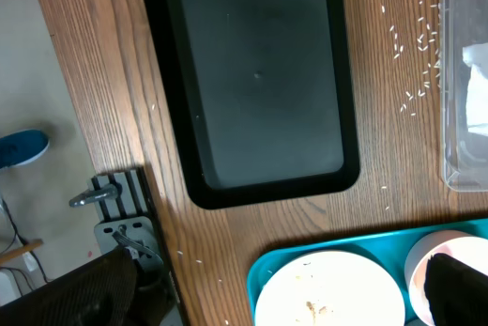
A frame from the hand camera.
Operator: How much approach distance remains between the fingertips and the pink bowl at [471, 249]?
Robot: Approx. 7.5 inches.
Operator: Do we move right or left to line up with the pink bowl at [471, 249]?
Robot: Right for the pink bowl at [471, 249].
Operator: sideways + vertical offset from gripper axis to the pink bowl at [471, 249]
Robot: It's 8.4 inches right and 6.7 inches down in the gripper's frame.
